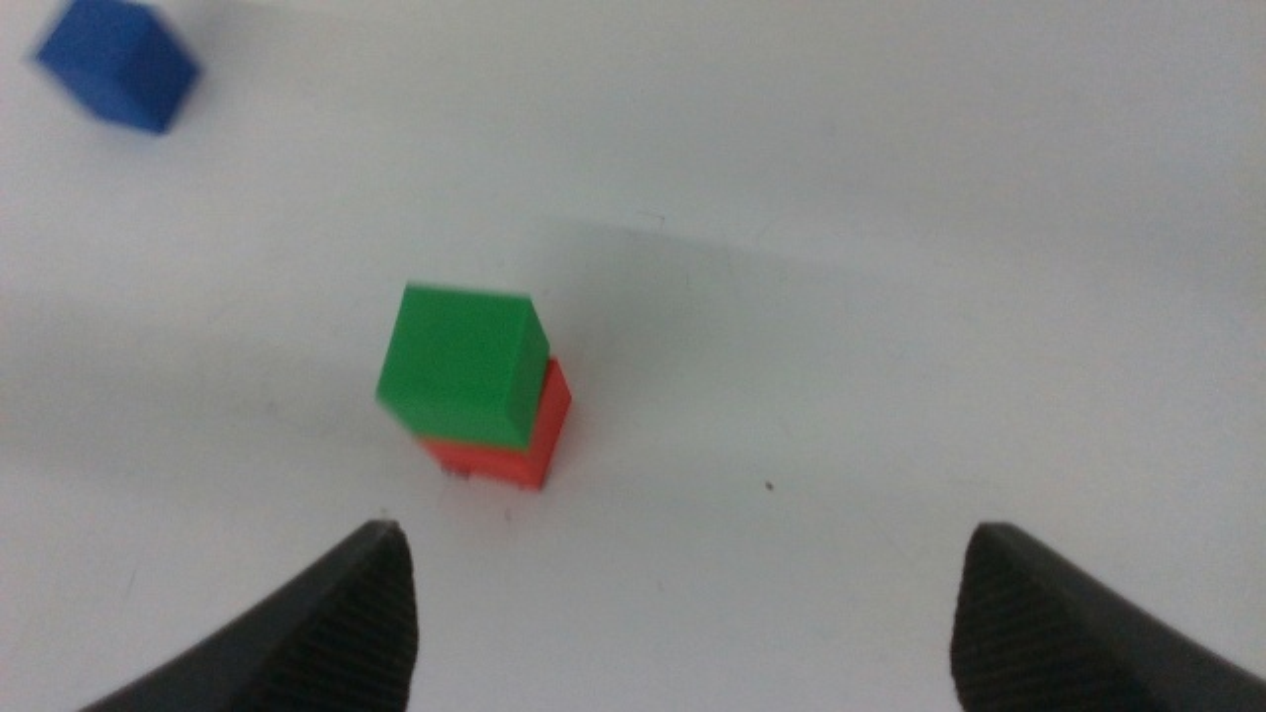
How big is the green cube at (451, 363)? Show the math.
True size ≈ 6.4 cm
Edge pixels: (387, 355), (542, 375)
Size in the image = √((542 − 387)² + (375 − 355)²) = 156 px
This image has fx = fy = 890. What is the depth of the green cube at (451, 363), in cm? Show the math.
Distance = focal length × true size ÷ size in the image = 890 × 6.4 ÷ 156 = 36.5 cm
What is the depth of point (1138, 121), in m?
0.489
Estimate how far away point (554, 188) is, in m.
0.490
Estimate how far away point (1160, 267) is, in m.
0.454
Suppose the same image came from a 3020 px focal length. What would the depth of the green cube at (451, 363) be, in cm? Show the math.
Distance = focal length × true size ÷ size in the image = 3020 × 6.4 ÷ 156 = 123.9 cm
